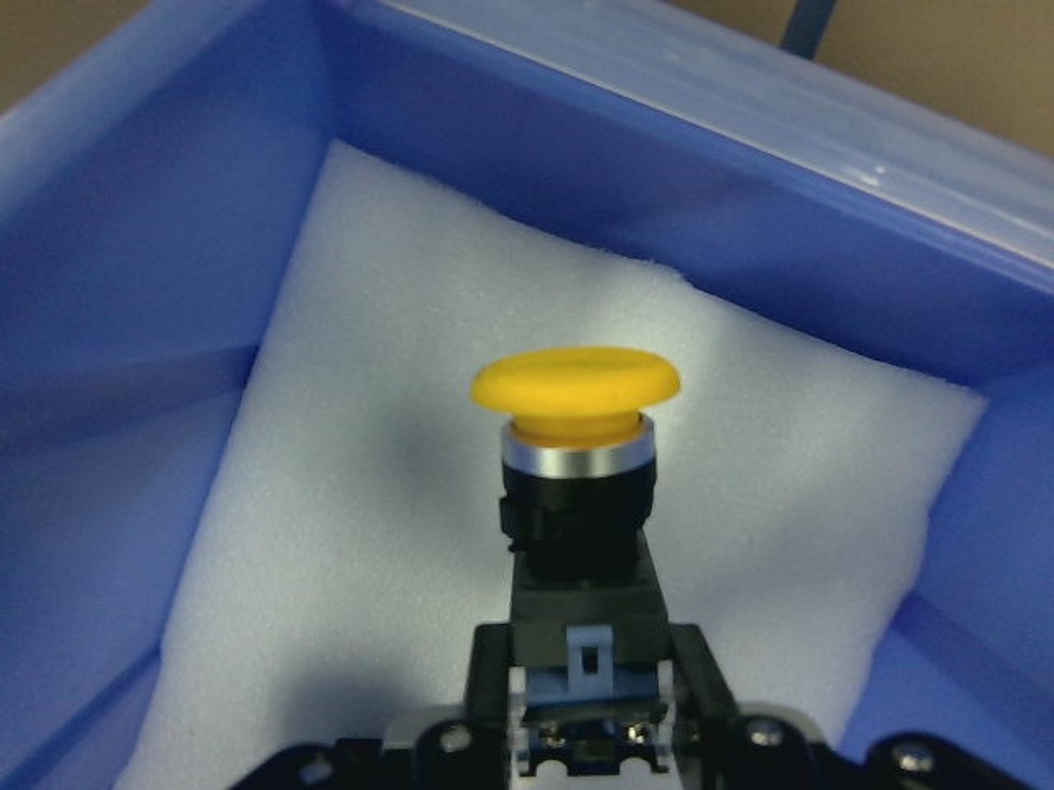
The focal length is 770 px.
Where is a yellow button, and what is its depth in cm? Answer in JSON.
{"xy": [565, 395], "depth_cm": 13.5}
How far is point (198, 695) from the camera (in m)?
0.198
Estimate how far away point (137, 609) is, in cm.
17.3
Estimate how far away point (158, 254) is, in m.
0.126
